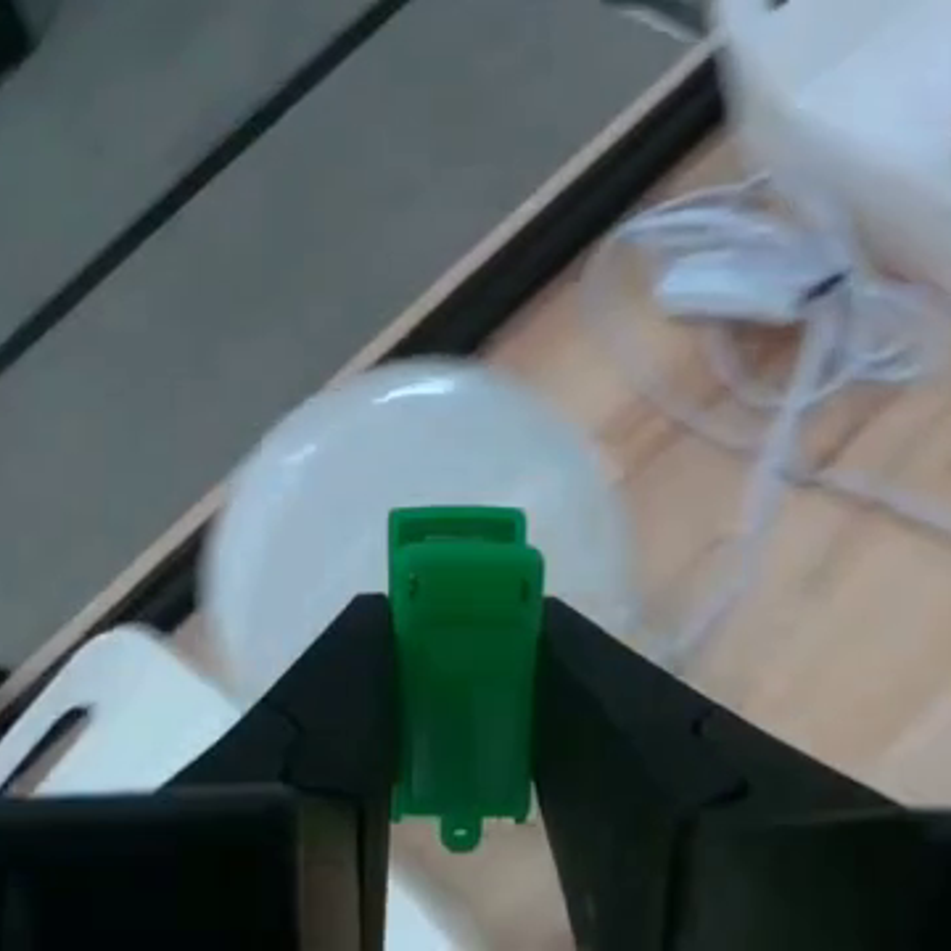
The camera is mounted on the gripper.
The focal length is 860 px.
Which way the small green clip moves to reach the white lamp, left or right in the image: left.
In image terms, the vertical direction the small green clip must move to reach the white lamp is up.
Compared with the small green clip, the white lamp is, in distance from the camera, farther.
